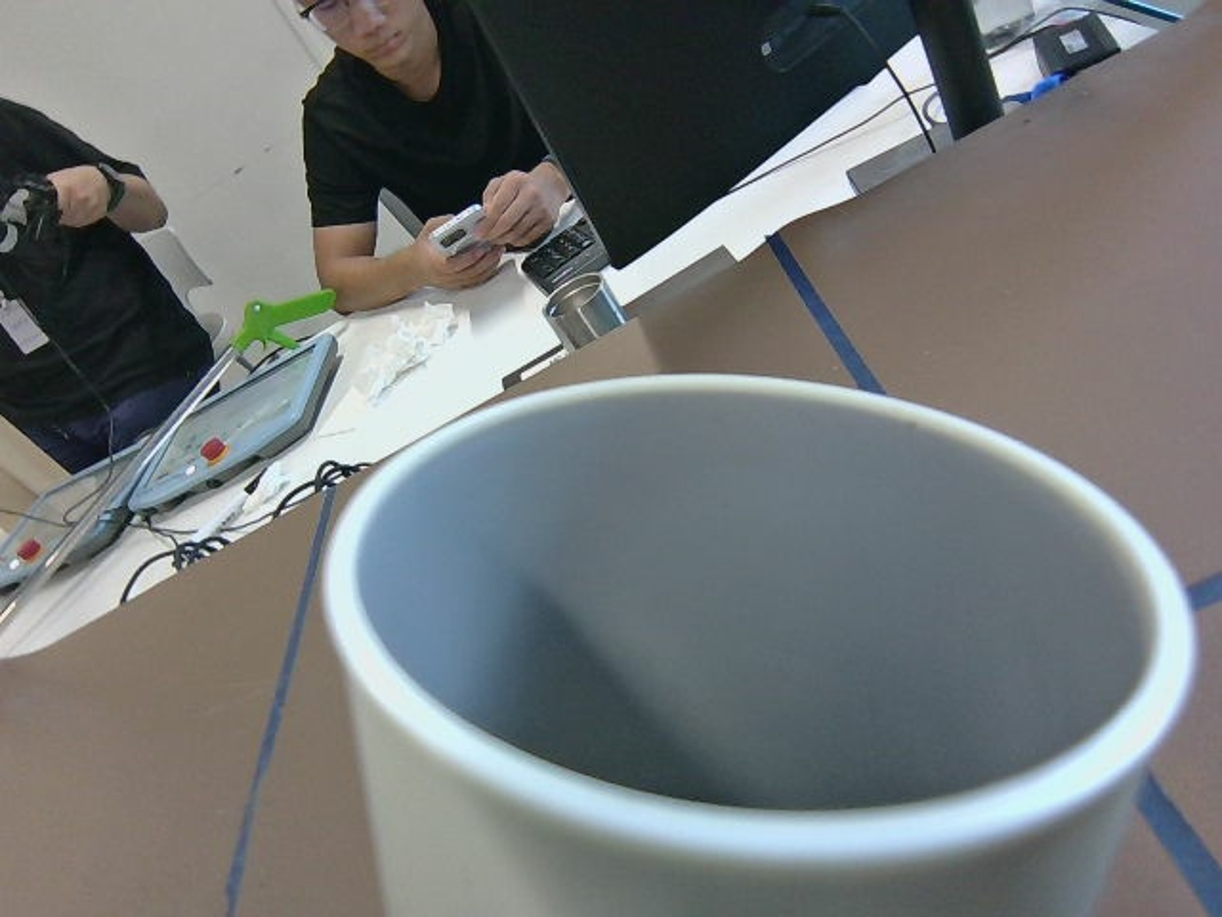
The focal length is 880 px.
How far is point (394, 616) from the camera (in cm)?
9.7
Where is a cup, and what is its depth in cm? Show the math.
Position in the image: (583, 310)
Endpoints: (551, 326), (612, 293)
Span in pixels = √((612 - 551)² + (326 - 293)²) = 69 px
Actual span ≈ 5.5 cm
Depth = focal length · actual span / span in pixels = 880 · 5.5 / 69 = 70.1 cm
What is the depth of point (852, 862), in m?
0.06
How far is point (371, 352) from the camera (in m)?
1.18
